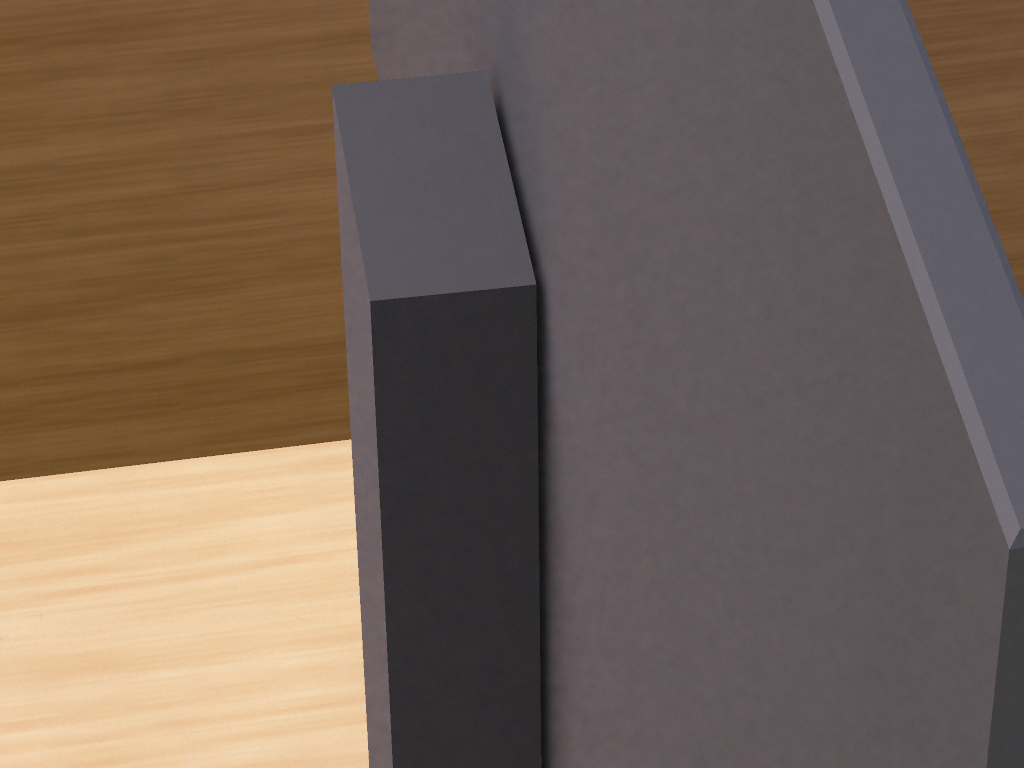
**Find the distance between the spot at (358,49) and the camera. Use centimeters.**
It's 106.4 cm away.

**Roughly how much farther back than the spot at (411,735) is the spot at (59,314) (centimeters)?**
50.4 cm, approximately.

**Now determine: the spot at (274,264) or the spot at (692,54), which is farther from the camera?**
Looks like the spot at (274,264).

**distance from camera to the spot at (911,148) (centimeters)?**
Its depth is about 29.9 cm.

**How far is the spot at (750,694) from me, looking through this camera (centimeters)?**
39.1 cm from the camera.

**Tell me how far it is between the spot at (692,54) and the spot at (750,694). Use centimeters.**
Roughly 6.9 cm in a straight line.

